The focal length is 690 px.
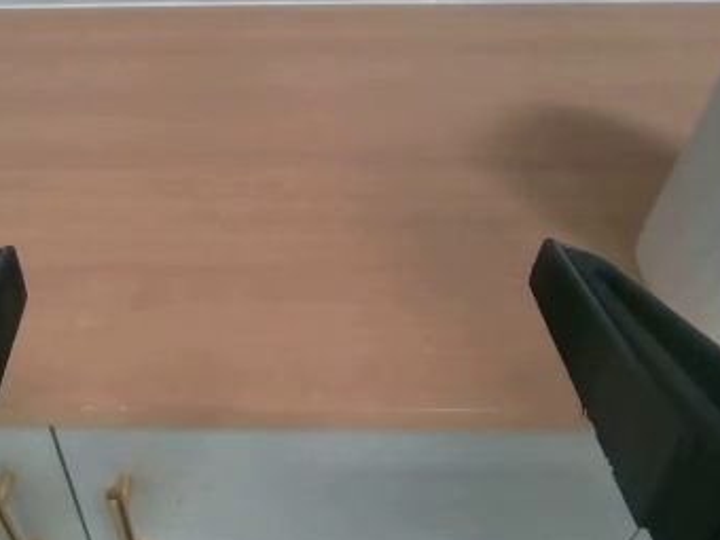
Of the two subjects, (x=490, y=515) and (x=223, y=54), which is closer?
(x=490, y=515)

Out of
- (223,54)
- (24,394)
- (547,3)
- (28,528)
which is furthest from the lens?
(547,3)

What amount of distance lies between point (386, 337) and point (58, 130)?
352 millimetres

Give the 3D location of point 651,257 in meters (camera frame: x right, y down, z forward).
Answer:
(0.185, -0.008, 0.486)

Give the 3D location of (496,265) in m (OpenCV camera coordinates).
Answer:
(0.088, -0.003, 0.479)

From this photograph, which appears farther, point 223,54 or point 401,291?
point 223,54

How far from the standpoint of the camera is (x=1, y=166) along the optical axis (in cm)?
51.7

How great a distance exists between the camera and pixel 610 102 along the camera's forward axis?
689mm

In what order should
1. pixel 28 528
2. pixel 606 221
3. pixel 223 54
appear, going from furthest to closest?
pixel 223 54 → pixel 606 221 → pixel 28 528

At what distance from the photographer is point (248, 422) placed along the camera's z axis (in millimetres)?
356

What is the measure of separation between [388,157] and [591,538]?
1.069 feet

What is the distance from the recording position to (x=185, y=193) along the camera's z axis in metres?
0.509

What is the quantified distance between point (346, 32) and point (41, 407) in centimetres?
56.9

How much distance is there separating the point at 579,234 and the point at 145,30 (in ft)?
1.679

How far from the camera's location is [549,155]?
0.602m

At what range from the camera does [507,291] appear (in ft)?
1.512

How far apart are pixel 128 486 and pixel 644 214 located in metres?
0.412

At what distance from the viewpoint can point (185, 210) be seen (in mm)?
493

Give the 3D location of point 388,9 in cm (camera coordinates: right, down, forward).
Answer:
(3.0, -30.8, 84.2)

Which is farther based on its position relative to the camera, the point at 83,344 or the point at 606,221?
the point at 606,221

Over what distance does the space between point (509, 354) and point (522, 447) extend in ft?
0.184

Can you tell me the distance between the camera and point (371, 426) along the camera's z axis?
376 millimetres

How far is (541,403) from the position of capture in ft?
1.281
